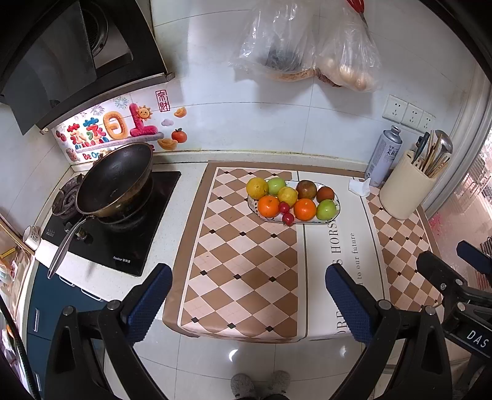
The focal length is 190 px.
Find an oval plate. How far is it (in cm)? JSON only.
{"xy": [255, 207], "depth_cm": 53.2}
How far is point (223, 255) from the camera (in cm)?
46.3
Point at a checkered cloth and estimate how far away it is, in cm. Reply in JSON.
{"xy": [241, 286], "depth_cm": 41.2}
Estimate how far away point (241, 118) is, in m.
0.557
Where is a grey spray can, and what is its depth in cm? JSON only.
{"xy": [390, 142], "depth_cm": 45.4}
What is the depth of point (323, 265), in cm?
43.6
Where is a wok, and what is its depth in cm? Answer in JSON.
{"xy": [118, 175], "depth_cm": 55.3}
